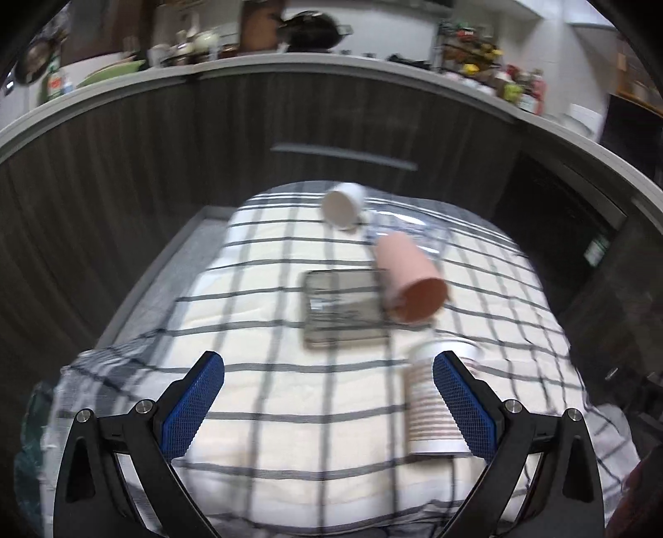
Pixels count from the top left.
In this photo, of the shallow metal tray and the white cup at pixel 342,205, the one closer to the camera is the shallow metal tray.
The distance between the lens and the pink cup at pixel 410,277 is 25 centimeters.
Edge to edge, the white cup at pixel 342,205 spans 7 centimeters.
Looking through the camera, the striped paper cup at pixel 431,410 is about 18 centimeters away.
